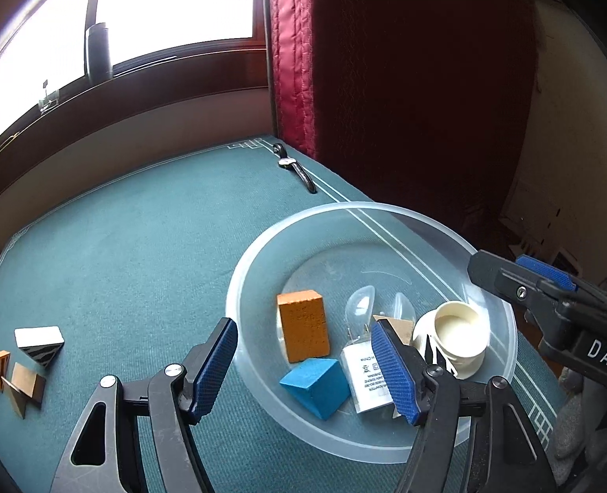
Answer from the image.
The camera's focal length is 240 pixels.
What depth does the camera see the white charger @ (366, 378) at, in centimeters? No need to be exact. Roughly 12cm from the viewpoint.
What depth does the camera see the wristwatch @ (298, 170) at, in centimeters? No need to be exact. Roughly 35cm from the viewpoint.
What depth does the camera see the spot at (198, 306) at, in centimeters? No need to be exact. Roughly 19cm from the viewpoint.
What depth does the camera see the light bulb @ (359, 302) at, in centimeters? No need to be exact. Roughly 19cm from the viewpoint.
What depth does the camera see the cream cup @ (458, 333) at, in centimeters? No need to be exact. Roughly 15cm from the viewpoint.
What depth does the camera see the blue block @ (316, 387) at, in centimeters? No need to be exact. Roughly 12cm from the viewpoint.
